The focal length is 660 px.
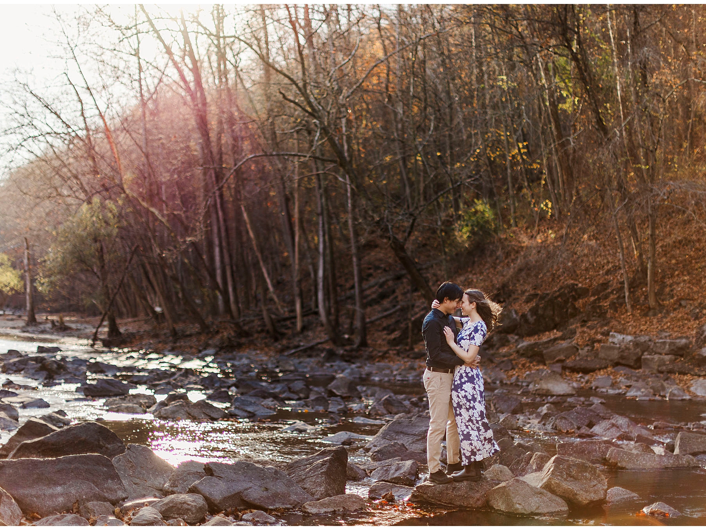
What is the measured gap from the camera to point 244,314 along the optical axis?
29.7 meters

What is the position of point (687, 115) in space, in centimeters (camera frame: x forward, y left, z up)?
(1608, -820, 366)

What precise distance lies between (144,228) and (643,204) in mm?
21225

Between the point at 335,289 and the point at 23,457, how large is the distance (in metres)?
15.6

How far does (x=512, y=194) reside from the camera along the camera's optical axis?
2203cm

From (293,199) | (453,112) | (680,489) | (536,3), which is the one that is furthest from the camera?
(293,199)

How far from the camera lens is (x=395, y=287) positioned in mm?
25585

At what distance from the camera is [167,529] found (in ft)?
16.3

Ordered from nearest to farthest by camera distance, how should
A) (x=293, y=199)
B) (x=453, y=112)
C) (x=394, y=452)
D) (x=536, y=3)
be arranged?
(x=394, y=452), (x=536, y=3), (x=453, y=112), (x=293, y=199)

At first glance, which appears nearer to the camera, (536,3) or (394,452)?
(394,452)

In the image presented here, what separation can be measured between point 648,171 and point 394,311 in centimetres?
1018

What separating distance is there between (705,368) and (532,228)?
9109 millimetres

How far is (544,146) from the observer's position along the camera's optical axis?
774 inches

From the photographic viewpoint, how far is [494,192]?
21522 mm

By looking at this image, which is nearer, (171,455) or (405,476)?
(405,476)

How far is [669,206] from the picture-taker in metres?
16.7

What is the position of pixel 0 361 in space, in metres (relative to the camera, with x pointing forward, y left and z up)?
(18.71, 10.02, -2.75)

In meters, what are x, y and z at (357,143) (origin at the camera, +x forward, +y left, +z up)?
(21.56, -0.14, 3.98)

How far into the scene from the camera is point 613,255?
1812 cm

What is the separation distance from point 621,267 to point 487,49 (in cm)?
710

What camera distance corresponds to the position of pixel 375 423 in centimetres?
1069

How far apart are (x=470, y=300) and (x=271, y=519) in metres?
2.56

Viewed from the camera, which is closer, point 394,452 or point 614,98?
point 394,452
